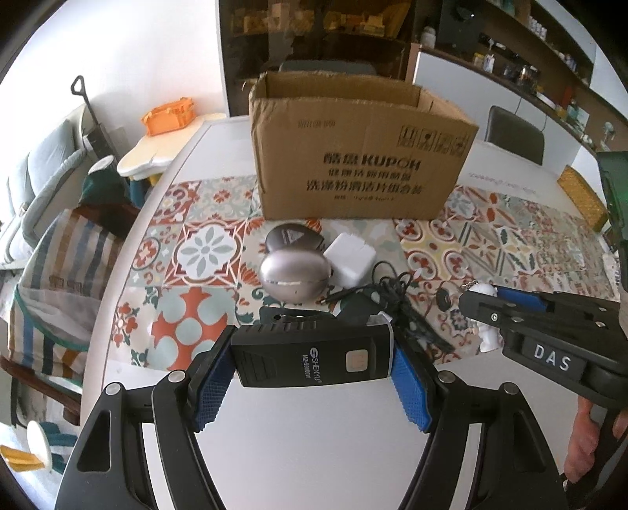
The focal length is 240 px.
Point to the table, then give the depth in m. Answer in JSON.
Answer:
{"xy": [314, 443], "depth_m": 0.152}

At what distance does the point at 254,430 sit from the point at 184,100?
1562 millimetres

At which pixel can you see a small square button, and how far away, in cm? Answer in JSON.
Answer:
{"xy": [356, 361], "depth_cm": 9.4}

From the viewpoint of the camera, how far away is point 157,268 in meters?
0.240

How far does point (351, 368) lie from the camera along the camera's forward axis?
0.309ft

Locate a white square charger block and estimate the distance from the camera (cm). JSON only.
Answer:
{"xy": [349, 259], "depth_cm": 22.0}

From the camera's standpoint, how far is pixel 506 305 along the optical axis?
0.341ft

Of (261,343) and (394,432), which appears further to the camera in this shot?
(394,432)

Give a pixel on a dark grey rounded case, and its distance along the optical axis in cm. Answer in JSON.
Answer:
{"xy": [293, 239], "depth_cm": 23.2}

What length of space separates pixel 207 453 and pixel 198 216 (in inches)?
10.73

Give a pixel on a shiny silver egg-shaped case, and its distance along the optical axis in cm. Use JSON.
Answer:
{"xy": [293, 275], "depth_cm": 19.9}

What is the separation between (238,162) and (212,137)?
153 millimetres

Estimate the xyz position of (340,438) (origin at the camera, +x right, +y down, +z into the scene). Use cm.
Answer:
(2.3, 13.5, 15.5)

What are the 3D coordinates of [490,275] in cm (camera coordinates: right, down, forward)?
(22.9, 1.1, 24.7)

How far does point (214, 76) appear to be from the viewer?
99.5 cm

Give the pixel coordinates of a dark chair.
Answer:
[514,133]

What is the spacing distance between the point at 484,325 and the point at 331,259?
0.470 ft

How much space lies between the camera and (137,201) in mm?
1029

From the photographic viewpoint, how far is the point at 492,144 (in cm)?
53.9

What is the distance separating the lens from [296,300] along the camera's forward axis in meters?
0.211

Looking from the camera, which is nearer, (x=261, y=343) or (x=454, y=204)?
(x=261, y=343)

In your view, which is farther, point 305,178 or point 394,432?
point 305,178

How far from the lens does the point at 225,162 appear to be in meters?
0.369
